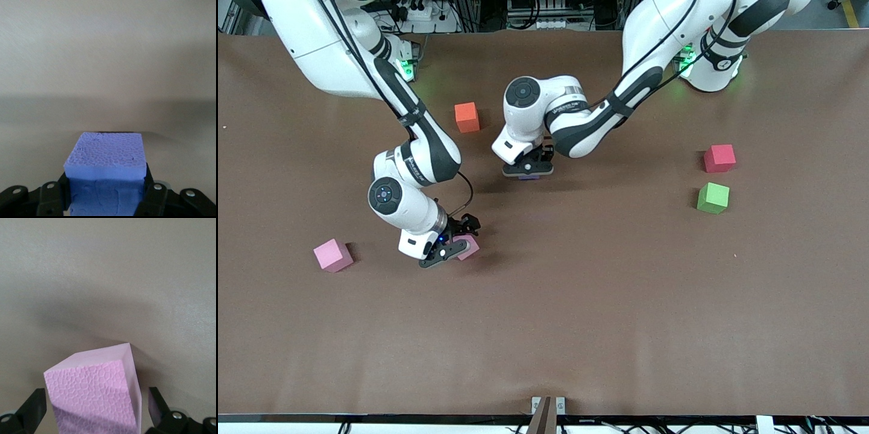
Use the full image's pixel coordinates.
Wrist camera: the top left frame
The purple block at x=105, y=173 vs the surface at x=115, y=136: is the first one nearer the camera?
yes

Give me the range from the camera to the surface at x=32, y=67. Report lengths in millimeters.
181 mm

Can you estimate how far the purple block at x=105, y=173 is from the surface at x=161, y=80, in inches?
4.3 in

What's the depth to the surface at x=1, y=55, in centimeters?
18.1 cm

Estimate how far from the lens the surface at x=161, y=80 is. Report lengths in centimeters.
17.6 cm

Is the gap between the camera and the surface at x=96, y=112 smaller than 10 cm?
no

